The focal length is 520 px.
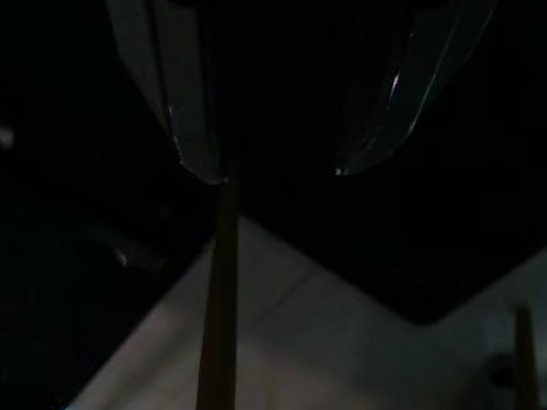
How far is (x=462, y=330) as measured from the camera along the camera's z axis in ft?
3.072

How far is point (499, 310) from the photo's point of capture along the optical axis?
2.994ft

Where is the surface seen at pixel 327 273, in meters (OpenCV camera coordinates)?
(0.086, 0.113, 0.855)

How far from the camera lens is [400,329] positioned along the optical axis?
931 millimetres

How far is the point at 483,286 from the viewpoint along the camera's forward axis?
0.881 m

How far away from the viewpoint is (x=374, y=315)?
911 millimetres

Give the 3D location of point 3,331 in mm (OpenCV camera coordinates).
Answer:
(-482, 226, 889)

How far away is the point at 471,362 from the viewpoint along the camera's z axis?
3.243 feet

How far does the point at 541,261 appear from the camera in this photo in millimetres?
866

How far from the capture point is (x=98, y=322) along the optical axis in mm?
880

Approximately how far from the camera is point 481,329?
0.935 meters

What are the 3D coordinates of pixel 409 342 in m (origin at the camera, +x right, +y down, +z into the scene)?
(0.244, 0.248, 0.952)
